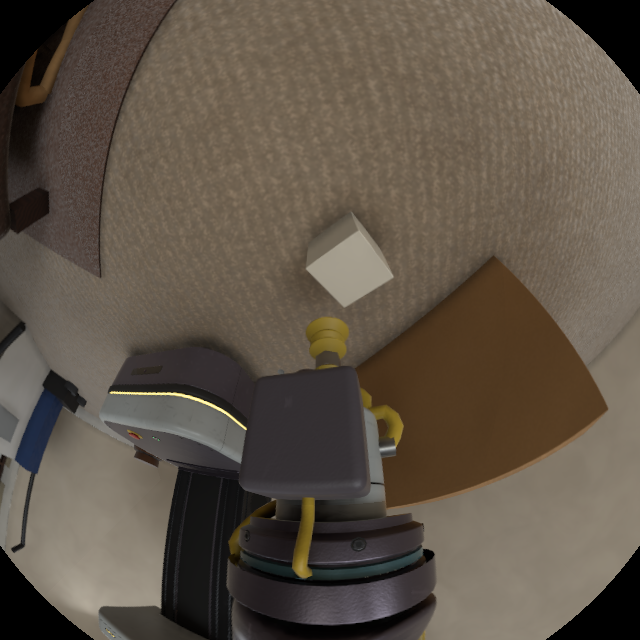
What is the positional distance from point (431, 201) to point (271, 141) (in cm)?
26.6

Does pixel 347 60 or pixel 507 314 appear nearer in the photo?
pixel 347 60

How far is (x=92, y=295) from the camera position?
0.440 m

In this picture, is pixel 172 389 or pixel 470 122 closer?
pixel 470 122

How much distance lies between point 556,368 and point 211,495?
892 mm

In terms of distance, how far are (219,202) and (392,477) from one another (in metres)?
0.562

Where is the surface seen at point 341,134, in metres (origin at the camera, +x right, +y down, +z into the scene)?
(0.030, -0.263, 0.261)

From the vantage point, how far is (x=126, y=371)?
505 mm

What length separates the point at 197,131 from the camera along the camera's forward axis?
0.795 feet

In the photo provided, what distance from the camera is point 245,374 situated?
1.859ft

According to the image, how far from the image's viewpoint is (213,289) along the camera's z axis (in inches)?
17.46

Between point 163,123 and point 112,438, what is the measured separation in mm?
2321

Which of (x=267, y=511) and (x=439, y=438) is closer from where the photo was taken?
(x=267, y=511)

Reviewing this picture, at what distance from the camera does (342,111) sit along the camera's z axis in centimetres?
23.7

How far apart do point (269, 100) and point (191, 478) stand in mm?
992

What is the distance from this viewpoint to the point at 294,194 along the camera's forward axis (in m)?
0.325

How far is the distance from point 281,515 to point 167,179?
449 millimetres

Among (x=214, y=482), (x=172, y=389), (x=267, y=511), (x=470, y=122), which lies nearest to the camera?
(x=267, y=511)

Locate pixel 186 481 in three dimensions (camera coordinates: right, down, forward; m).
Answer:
(-0.457, 0.553, 0.583)

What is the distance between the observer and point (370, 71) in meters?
0.189

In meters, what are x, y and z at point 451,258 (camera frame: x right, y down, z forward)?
(0.250, -0.117, 0.391)

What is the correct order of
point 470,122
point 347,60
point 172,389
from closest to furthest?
point 347,60 → point 470,122 → point 172,389

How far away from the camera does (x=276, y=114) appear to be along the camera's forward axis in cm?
23.9
